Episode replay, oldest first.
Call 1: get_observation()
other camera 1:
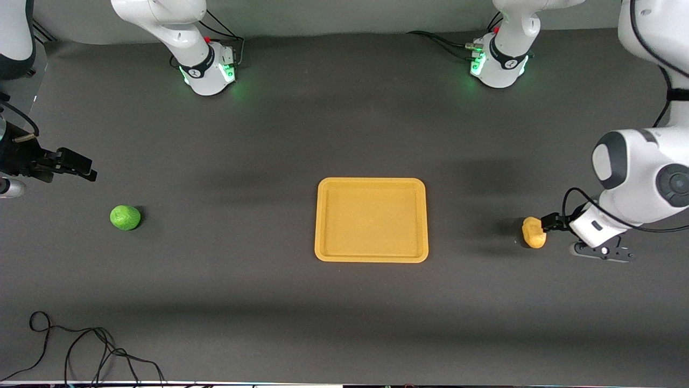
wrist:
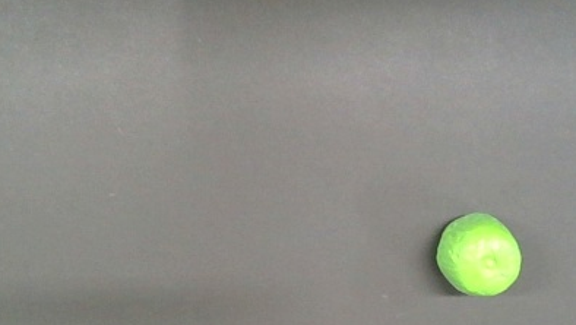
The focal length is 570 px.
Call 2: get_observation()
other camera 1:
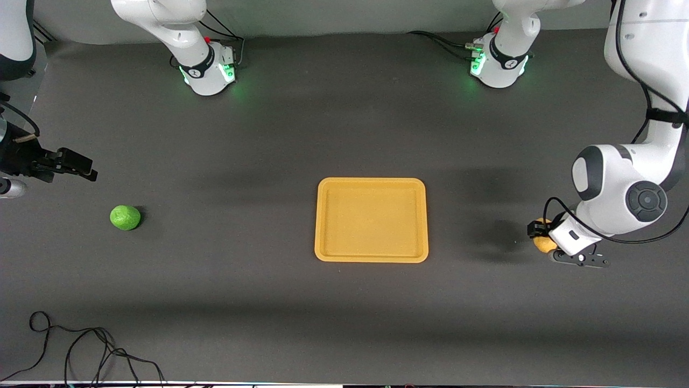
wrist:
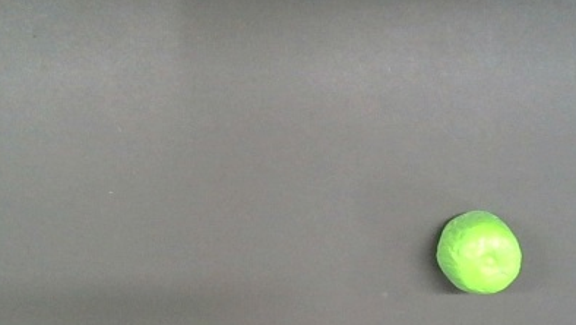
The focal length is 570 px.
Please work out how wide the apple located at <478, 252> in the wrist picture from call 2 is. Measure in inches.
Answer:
Best guess: 3 inches.
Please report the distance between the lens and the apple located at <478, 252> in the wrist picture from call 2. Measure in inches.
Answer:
Around 19 inches.
